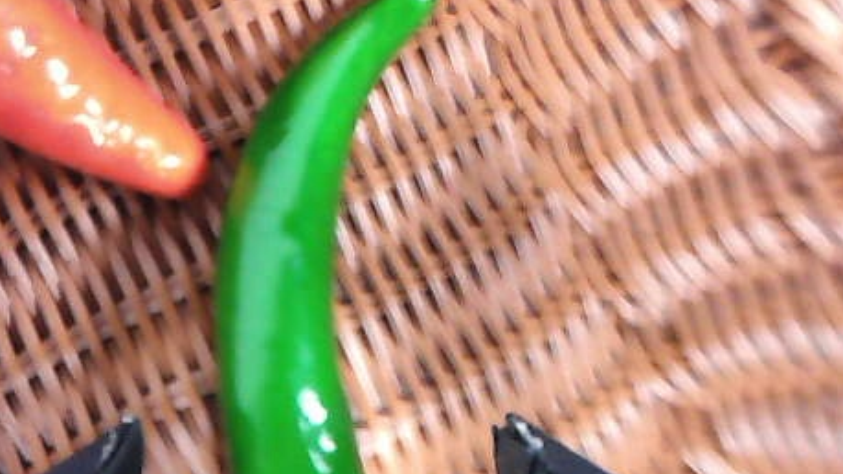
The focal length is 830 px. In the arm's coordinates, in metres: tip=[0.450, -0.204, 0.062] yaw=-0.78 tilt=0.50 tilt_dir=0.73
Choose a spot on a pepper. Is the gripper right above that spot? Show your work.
Pepper: pixel (303, 405)
Where the gripper would land: (320, 442)
Error right in the picture ≈ -0.003 m
Error up in the picture ≈ 0.006 m
Picture right, in the arm's axes = (cos(yaw), sin(yaw)) = (cos(-0.78), sin(-0.78)) = (0.711, -0.703)
Picture up, in the arm's axes = (-sin(yaw), cos(yaw)) = (0.703, 0.711)
Move = error right · picture right + error up · picture up = -0.003 · (0.711, -0.703) + 0.006 · (0.703, 0.711) = (0.002, 0.006) m
Target = tip + move = (0.450, -0.204) + (0.002, 0.006) = (0.452, -0.198) m
Distance to move = √(0.002² + 0.006²) = 0.006 m
Lined up (within 0.02 m)? 0.006 < 0.02, so yes
